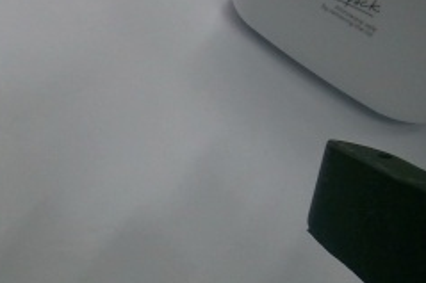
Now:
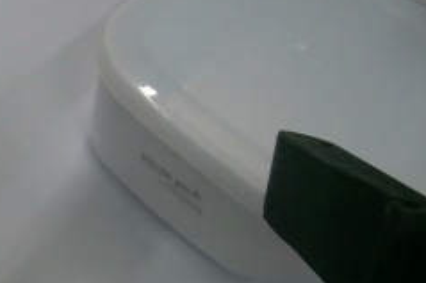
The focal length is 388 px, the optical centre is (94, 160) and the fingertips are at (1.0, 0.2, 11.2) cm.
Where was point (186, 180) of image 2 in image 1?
out of view
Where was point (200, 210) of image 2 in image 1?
[374, 30]
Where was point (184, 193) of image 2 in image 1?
[356, 11]
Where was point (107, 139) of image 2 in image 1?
out of view
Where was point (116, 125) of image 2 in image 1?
out of view
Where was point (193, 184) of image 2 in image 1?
out of view
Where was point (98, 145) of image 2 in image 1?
[241, 2]
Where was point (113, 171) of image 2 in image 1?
[254, 27]
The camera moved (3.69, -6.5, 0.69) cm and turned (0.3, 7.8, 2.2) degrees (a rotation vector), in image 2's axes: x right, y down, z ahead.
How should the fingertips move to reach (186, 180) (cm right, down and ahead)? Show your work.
Match in image 1: out of view, so can't triangulate
Depth by eye ≈ 13.4 cm
Right of the camera = (x - centre x) · depth / focal length = (186 - 94) · 13.4 / 388 = 3.2 cm
Down from the camera = (y - centre y) · depth / focal length = (180 - 160) · 13.4 / 388 = 0.7 cm
From the fingertips = (right, down, depth) - fingertips = (3.2, 0.7, 13.4) - (1.0, 0.2, 11.2) = (2.2, 0.5, 2.2) cm
Would the fingertips close on that exact spot? no
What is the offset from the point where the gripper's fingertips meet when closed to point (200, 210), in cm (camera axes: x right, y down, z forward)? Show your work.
Match in image 1: (374, 30)
Lens distortion: small
With the camera's turn undone = (374, 30) rotated by (-0.3, -7.8, -2.2) degrees = (296, 34)
Shift in y = 34 - 210 = -176 px
Pixels from centre = 34 - 160 = -126 px
Depth = (focal length · move down - pixels from centre · move ahead) / shift = (388 · (-6.5) - (-126) · 0.69) / (-176) = (-2522 - (-86.94)) / (-176) = -2435.06 / (-176) = 13.8 cm
Right of the camera = (x - centre x) · depth / focal length = (200 - 94) · 13.8 / 388 = 3.8 cm
Down from the camera = (y - centre y) · depth / focal length = (210 - 160) · 13.8 / 388 = 1.8 cm
From the fingertips = (right, down, depth) - fingertips = (3.8, 1.8, 13.8) - (1.0, 0.2, 11.2) = (2.8, 1.6, 2.6) cm
Would the fingertips close on that exact spot? no
